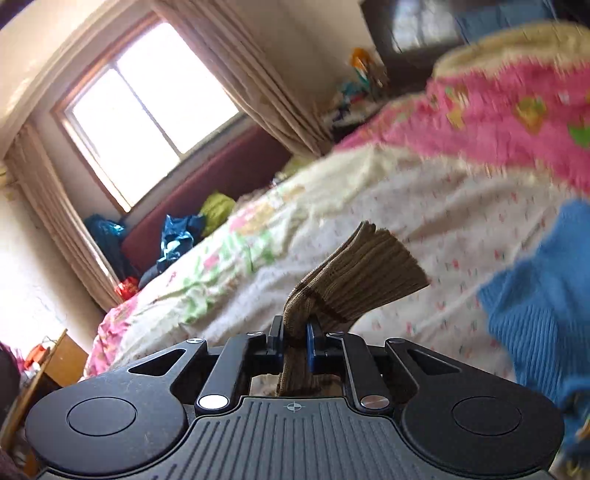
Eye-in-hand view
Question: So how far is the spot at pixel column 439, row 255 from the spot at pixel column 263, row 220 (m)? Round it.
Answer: 0.63 metres

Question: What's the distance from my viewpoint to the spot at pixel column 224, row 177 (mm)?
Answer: 2009 millimetres

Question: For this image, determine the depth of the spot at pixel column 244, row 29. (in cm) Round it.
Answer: 155 centimetres

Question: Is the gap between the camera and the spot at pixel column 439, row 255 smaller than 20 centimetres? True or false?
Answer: false

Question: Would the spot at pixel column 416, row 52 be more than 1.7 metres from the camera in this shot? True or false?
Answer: false

